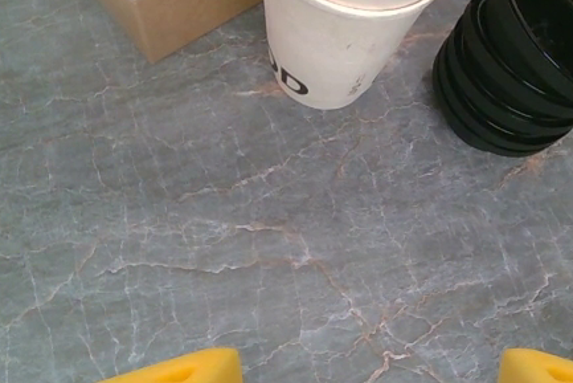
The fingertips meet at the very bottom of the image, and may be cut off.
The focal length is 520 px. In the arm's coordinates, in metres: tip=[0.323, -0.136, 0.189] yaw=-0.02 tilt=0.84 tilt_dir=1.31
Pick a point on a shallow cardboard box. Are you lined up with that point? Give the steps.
Shallow cardboard box: pixel (200, 0)
Spot straight below the gripper: (283, 373)
Gap right in the picture ~ -0.056 m
Gap up in the picture ~ 0.186 m
Picture right, in the arm's axes = (cos(yaw), sin(yaw)) = (cos(-0.02), sin(-0.02)) = (1.000, -0.020)
Picture up, in the arm's axes = (-sin(yaw), cos(yaw)) = (0.020, 1.000)
Move = gap right * picture right + gap up * picture up = -0.056 * (1.000, -0.020) + 0.186 * (0.020, 1.000) = (-0.052, 0.187) m
Goal = tip + move = (0.323, -0.136) + (-0.052, 0.187) = (0.271, 0.051) m
Distance to move = sqrt((-0.052)**2 + 0.187**2) = 0.194 m
Lined up (within 0.02 m)? 0.194 >= 0.02, so no
